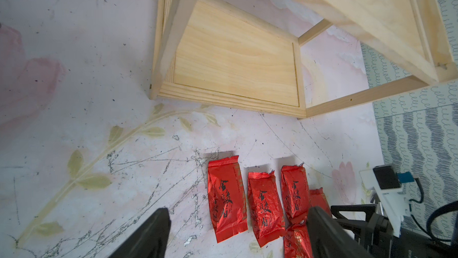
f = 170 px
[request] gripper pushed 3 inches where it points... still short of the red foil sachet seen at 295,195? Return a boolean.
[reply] true
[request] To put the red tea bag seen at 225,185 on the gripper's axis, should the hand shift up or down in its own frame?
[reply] down
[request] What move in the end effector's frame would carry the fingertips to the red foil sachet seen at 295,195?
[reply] right by 4.1 inches, down by 6.6 inches, forward by 6.2 inches
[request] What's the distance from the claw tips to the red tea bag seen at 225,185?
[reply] 6.3 inches
